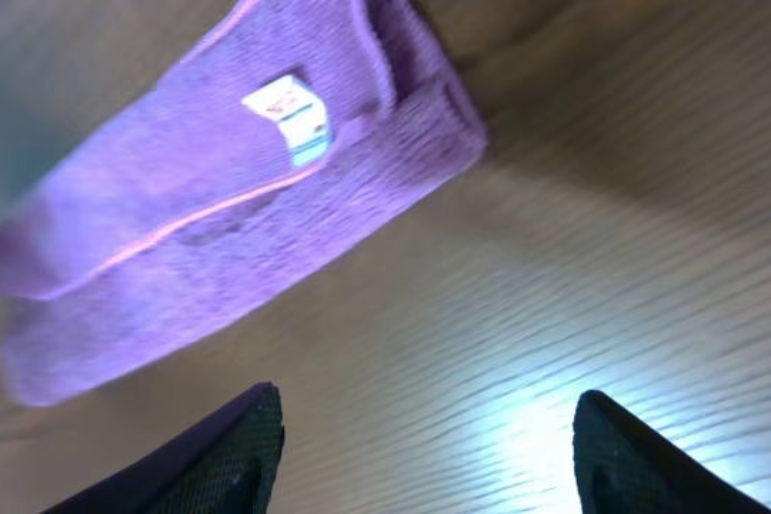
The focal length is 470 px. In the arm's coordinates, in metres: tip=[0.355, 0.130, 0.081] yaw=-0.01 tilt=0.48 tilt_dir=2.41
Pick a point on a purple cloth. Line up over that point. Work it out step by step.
Purple cloth: at (184, 152)
Where the gripper would land: (514, 319)
Offset right in the image ≈ -0.145 m
Offset up in the image ≈ 0.067 m
Image right, in the arm's axes = (cos(yaw), sin(yaw)) = (cos(-0.01), sin(-0.01)) = (1.000, -0.010)
Image up, in the arm's axes = (-sin(yaw), cos(yaw)) = (0.010, 1.000)
Move = offset right · image right + offset up · image up = -0.145 · (1.000, -0.010) + 0.067 · (0.010, 1.000) = (-0.144, 0.068) m
New position = tip + move = (0.355, 0.130) + (-0.144, 0.068) = (0.211, 0.198) m
Distance to move = √((-0.144)² + 0.068²) = 0.159 m
Lined up before moving (within 0.02 m)? 0.159 ≥ 0.02, so no
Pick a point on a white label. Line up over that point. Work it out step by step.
White label: at (283, 100)
Where the gripper would land: (514, 319)
Offset right in the image ≈ -0.089 m
Offset up in the image ≈ 0.084 m
Image right, in the arm's axes = (cos(yaw), sin(yaw)) = (cos(-0.01), sin(-0.01)) = (1.000, -0.010)
Image up, in the arm's axes = (-sin(yaw), cos(yaw)) = (0.010, 1.000)
Move = offset right · image right + offset up · image up = -0.089 · (1.000, -0.010) + 0.084 · (0.010, 1.000) = (-0.088, 0.085) m
New position = tip + move = (0.355, 0.130) + (-0.088, 0.085) = (0.267, 0.215) m
Distance to move = √((-0.088)² + 0.085²) = 0.122 m
Lined up before moving (within 0.02 m)? 0.122 ≥ 0.02, so no
